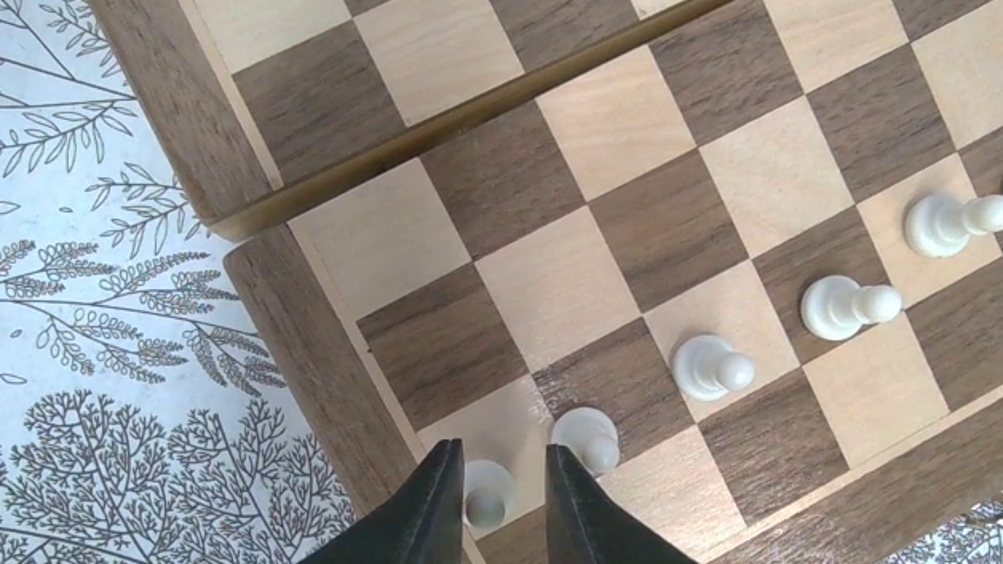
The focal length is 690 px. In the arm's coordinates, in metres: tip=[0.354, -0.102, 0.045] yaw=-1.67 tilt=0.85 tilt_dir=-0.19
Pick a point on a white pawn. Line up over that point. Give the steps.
White pawn: at (845, 305)
Where the gripper would land: (502, 449)
Error right in the picture ~ 0.081 m
Error up in the picture ~ 0.035 m
Picture right, in the arm's axes = (cos(yaw), sin(yaw)) = (cos(-1.67), sin(-1.67)) = (-0.099, -0.995)
Picture up, in the arm's axes = (-sin(yaw), cos(yaw)) = (0.995, -0.099)
Move = error right * picture right + error up * picture up = 0.081 * (-0.099, -0.995) + 0.035 * (0.995, -0.099) = (0.027, -0.084) m
New position = tip + move = (0.354, -0.102) + (0.027, -0.084) = (0.381, -0.186) m
Length of the move = sqrt(0.027**2 + (-0.084)**2) = 0.088 m
Already lined up (within 0.02 m)? 0.088 >= 0.02, so no
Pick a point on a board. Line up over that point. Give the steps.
Board: at (478, 297)
Where the gripper would land: (502, 449)
Error right in the picture ~ -0.006 m
Error up in the picture ~ 0.037 m
Picture right, in the arm's axes = (cos(yaw), sin(yaw)) = (cos(-1.67), sin(-1.67)) = (-0.099, -0.995)
Picture up, in the arm's axes = (-sin(yaw), cos(yaw)) = (0.995, -0.099)
Move = error right * picture right + error up * picture up = -0.006 * (-0.099, -0.995) + 0.037 * (0.995, -0.099) = (0.037, 0.002) m
New position = tip + move = (0.354, -0.102) + (0.037, 0.002) = (0.391, -0.100) m
Length of the move = sqrt(0.037**2 + 0.002**2) = 0.037 m
Already lined up (within 0.02 m)? 0.037 >= 0.02, so no
